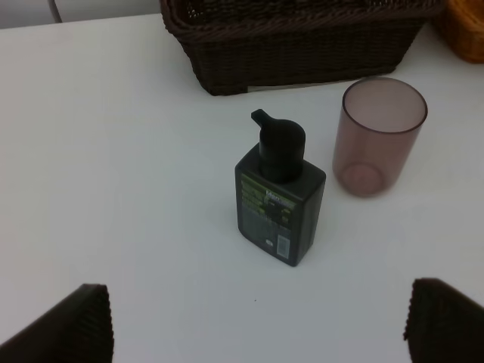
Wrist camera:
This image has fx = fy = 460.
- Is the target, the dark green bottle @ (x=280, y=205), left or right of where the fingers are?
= right
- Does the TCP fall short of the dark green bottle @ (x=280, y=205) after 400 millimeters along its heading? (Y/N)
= N
